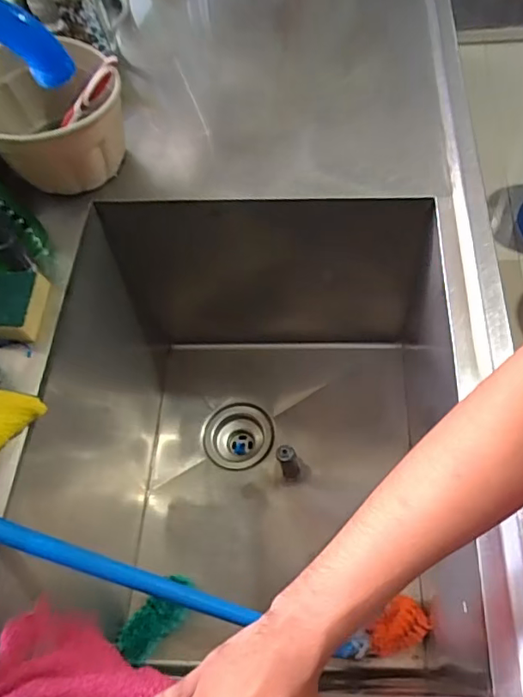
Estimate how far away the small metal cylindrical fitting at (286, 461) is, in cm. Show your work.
Opposite edges: (282, 444), (295, 481)
Actual size ≈ 5.9 cm
Size in the image = √((295 - 282)² + (481 - 444)²) = 39 px
Focal length ≈ 540 px
Depth = focal length × actual size / size in the image = 540 × 5.9 / 39 = 81.7 cm
